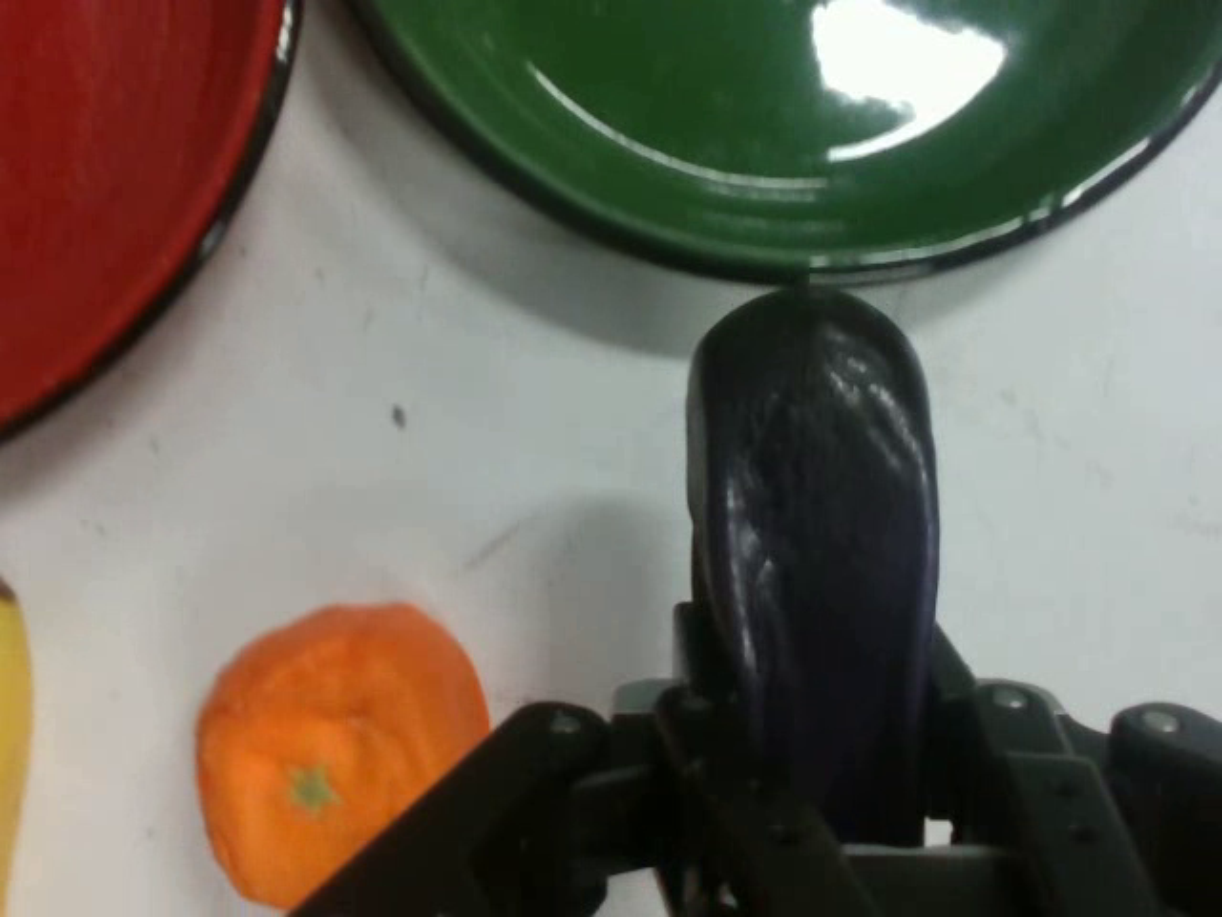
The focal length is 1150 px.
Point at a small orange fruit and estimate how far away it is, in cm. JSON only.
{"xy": [340, 746], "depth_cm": 21.4}
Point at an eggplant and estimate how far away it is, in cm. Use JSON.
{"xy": [812, 553], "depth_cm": 15.4}
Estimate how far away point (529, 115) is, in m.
0.259
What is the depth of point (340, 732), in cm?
21.4
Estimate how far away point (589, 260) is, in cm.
27.3
